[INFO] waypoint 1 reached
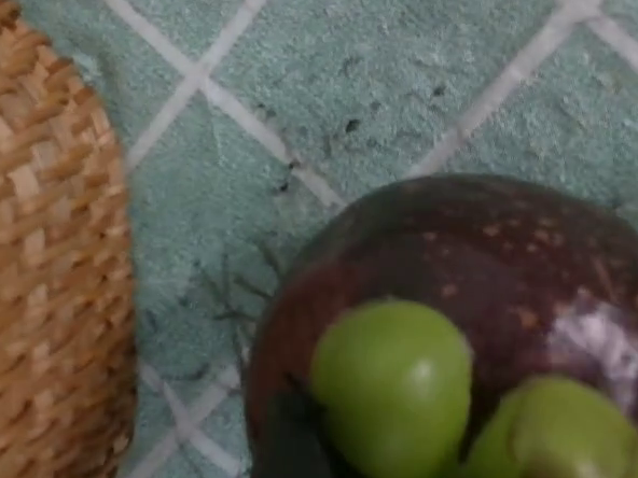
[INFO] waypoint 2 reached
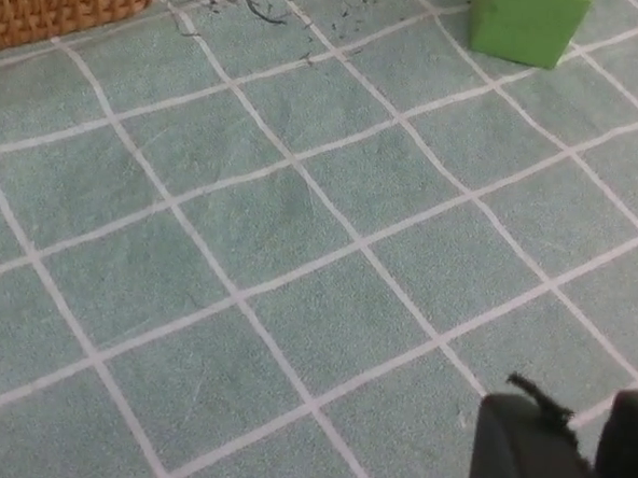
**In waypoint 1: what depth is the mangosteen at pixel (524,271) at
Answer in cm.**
It's roughly 11.8 centimeters from the lens.

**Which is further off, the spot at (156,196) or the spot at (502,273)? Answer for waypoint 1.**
Probably the spot at (156,196).

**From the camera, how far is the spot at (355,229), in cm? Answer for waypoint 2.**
Roughly 31.3 centimeters.

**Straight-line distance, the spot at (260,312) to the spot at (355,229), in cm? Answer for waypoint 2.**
About 4.8 centimeters apart.

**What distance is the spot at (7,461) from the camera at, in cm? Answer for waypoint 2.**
Maybe 23.6 centimeters.

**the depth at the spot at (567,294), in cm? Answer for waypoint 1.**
Roughly 11.7 centimeters.

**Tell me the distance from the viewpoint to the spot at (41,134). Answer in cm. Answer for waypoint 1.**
Somewhere near 13.9 centimeters.

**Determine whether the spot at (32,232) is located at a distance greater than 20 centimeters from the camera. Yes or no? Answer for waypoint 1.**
no

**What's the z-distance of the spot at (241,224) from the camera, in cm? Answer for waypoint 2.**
Roughly 30.2 centimeters from the viewpoint.

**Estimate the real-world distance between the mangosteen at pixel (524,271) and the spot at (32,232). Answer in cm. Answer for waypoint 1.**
That's roughly 6.3 centimeters.

